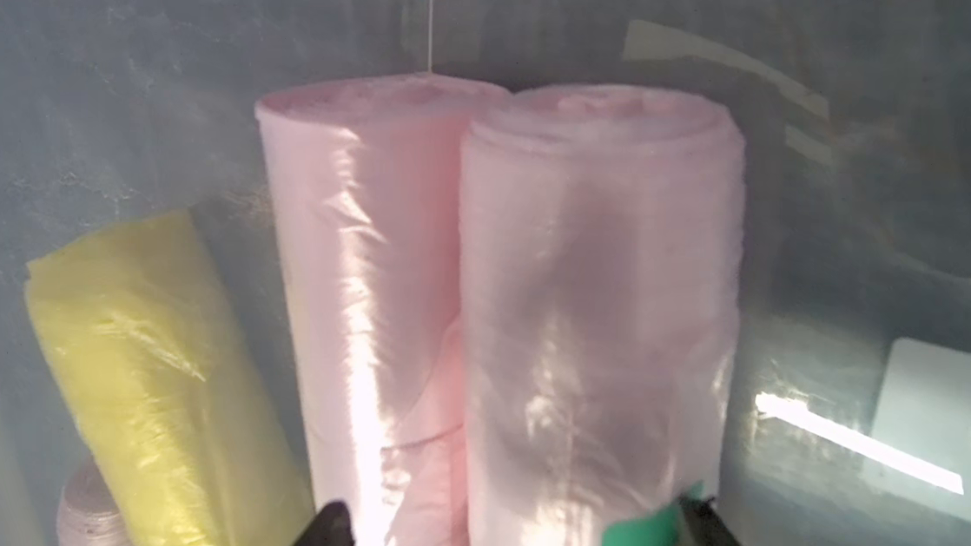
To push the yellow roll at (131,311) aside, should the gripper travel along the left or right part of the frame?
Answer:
Left.
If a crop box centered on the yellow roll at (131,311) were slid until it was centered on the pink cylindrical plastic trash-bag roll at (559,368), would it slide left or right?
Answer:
Right.
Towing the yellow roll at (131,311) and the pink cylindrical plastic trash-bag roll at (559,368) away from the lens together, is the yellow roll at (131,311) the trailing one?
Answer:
No.
